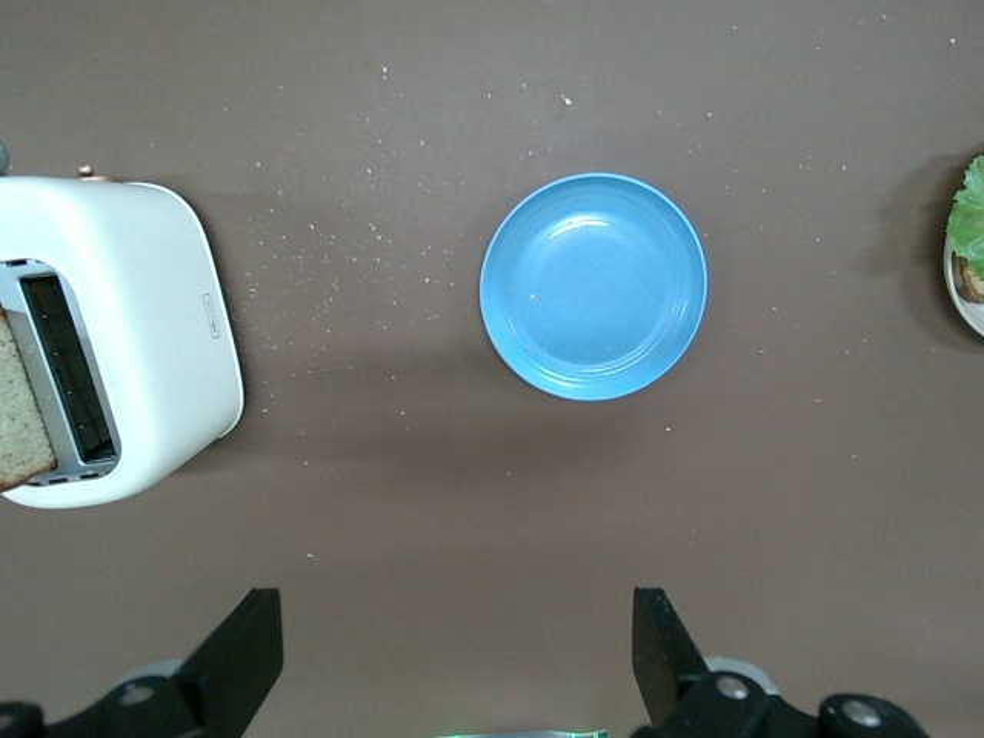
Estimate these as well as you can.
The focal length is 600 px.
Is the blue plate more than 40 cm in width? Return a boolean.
false
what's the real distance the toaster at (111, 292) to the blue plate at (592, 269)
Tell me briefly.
The straight-line distance between the toaster at (111, 292) and the blue plate at (592, 269) is 36.8 cm.
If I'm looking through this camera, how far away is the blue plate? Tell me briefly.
The blue plate is at a depth of 53.0 cm.
